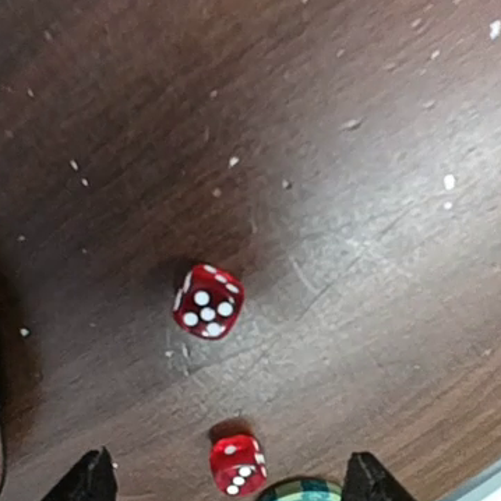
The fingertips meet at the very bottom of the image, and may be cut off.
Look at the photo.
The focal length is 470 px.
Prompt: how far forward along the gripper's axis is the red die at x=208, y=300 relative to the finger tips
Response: I'd say 4.2 centimetres.

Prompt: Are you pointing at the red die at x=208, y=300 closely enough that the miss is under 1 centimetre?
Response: Nope

